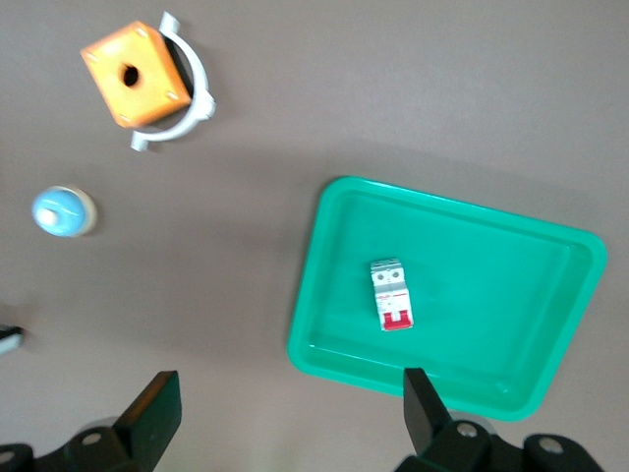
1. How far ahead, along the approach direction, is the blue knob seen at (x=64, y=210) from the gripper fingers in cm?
30.6 centimetres forward.
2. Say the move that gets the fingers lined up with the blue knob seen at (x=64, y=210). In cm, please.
Move the gripper 29.4 centimetres to the left and 5.7 centimetres up.
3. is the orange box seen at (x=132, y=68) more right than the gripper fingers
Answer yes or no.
No.
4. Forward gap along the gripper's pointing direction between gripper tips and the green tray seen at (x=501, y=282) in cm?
30.3 centimetres along the approach axis.
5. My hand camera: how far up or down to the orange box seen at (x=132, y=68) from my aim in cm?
Roughly 20.6 centimetres up.
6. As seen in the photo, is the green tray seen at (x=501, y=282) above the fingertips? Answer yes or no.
Yes.
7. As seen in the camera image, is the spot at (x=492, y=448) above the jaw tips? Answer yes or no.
No.
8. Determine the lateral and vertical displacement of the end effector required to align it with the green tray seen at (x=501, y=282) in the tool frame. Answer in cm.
The sideways and vertical offset from the gripper's axis to the green tray seen at (x=501, y=282) is 24.3 centimetres to the right and 3.2 centimetres down.
